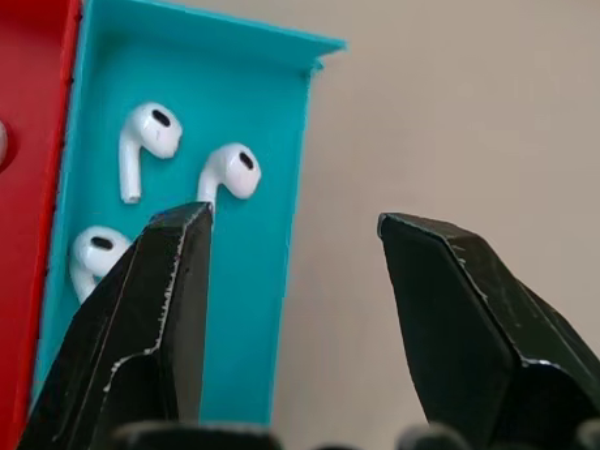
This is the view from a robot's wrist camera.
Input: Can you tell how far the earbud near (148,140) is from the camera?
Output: 153 mm
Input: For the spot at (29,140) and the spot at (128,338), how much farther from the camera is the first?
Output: 83 mm
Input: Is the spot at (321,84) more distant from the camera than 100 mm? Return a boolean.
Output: True
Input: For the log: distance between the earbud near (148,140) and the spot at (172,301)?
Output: 98 mm
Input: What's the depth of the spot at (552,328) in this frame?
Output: 69 mm
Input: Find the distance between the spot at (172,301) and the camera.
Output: 66 mm
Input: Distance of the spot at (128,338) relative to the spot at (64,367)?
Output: 8 mm
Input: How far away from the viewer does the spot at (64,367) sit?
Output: 61 mm
